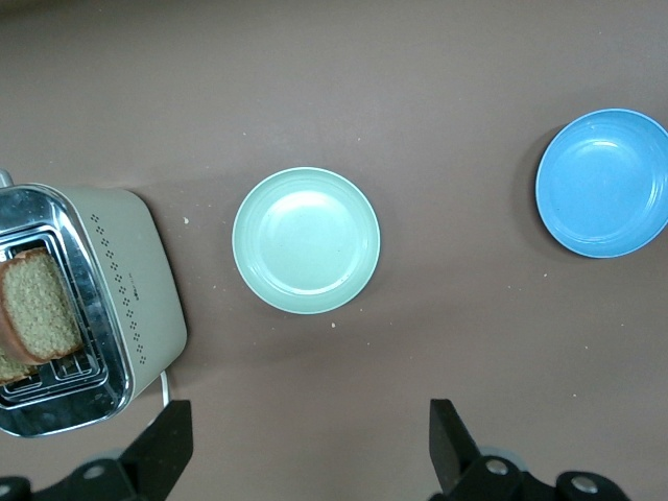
If this picture were projected onto a screen, which side would the toaster be on for the audience in front: right or left?
left

Is the toaster more or less of a hazard to an arm working on the right side of the view than to one on the left?
less

